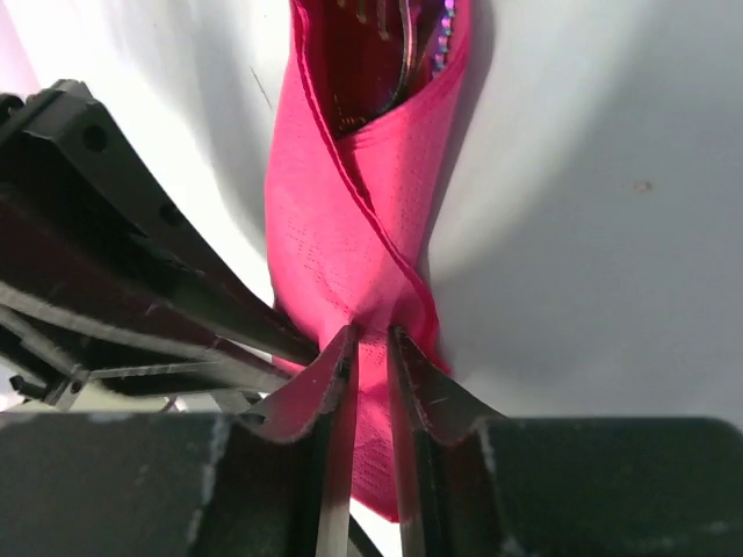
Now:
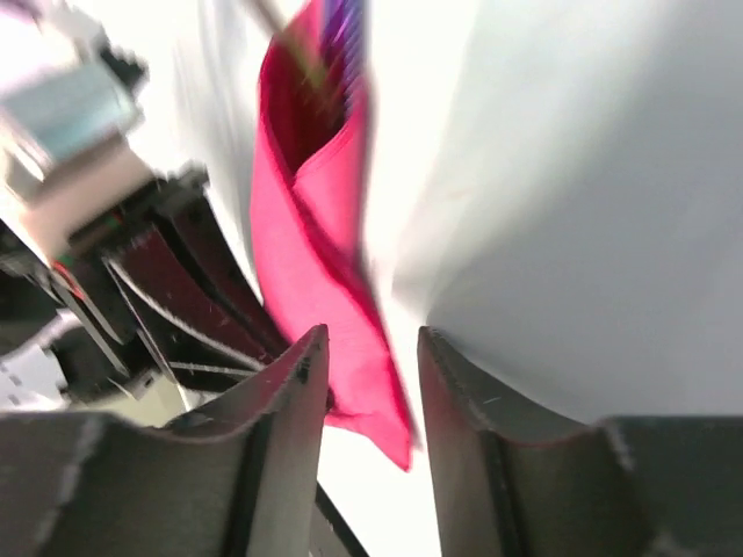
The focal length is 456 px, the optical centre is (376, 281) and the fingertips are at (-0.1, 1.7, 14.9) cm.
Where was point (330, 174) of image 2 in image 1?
[402, 149]
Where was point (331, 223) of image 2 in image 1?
[393, 217]
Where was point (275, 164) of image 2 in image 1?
[317, 121]
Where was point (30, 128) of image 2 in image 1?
out of view
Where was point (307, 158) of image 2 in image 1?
[368, 122]
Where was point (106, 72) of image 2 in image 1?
out of view
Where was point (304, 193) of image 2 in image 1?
[360, 169]
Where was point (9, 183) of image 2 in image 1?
out of view
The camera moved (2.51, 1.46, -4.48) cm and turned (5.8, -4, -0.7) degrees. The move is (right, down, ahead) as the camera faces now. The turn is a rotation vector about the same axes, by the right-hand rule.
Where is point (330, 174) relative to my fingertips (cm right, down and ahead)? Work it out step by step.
In image 1: (402, 149)
Lens distortion: small
With the camera's turn undone = (402, 149) rotated by (-5.8, 4, 0.7) degrees = (434, 198)
Parallax in x = 434 - 330 = 104 px
Pixels from centre = 434 - 376 = 58 px
Depth = (focal length · move right - pixels from centre · move ahead) / parallax = (456 · 2.51 - 58 · (-4.48)) / 104 = (1144.56 - (-259.84)) / 104 = 1404.4 / 104 = 13.5 cm
Right of the camera = (x - centre x) · depth / focal length = (330 - 376) · 13.5 / 456 = -1.4 cm
Down from the camera = (y - centre y) · depth / focal length = (174 - 281) · 13.5 / 456 = -3.2 cm
From the fingertips = (right, down, depth) - fingertips = (-1.4, -3.2, 13.5) - (-0.1, 1.7, 14.9) = (-1.3, -4.9, -1.4) cm
Is that point where the fingertips would close? no
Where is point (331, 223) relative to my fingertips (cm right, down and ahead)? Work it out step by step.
In image 1: (393, 217)
Lens distortion: small
With the camera's turn undone = (393, 217) rotated by (-5.8, 4, 0.7) degrees = (425, 264)
Parallax in x = 425 - 331 = 94 px
Pixels from centre = 425 - 376 = 49 px
Depth = (focal length · move right - pixels from centre · move ahead) / parallax = (456 · 2.51 - 49 · (-4.48)) / 94 = (1144.56 - (-219.52)) / 94 = 1364.08 / 94 = 14.5 cm
Right of the camera = (x - centre x) · depth / focal length = (331 - 376) · 14.5 / 456 = -1.4 cm
Down from the camera = (y - centre y) · depth / focal length = (223 - 281) · 14.5 / 456 = -1.8 cm
From the fingertips = (right, down, depth) - fingertips = (-1.4, -1.8, 14.5) - (-0.1, 1.7, 14.9) = (-1.3, -3.5, -0.4) cm
Is that point where the fingertips would close? no
